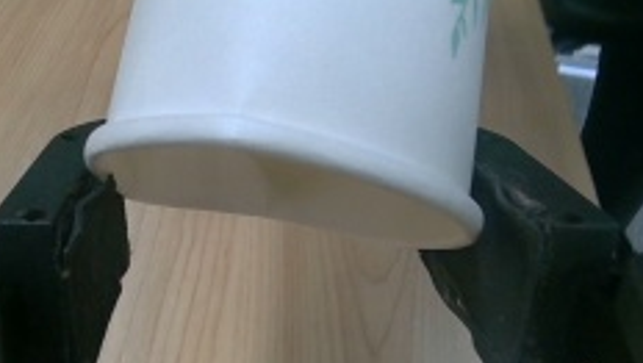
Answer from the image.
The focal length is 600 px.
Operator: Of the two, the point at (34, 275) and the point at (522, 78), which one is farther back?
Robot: point at (522, 78)
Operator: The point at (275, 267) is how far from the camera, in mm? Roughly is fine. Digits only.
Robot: 230
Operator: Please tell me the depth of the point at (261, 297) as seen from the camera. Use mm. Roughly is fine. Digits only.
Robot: 221
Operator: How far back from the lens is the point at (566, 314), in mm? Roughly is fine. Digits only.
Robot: 84
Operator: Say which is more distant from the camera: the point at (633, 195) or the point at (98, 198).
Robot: point at (633, 195)
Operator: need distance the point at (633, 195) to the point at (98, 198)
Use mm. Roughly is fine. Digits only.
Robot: 419
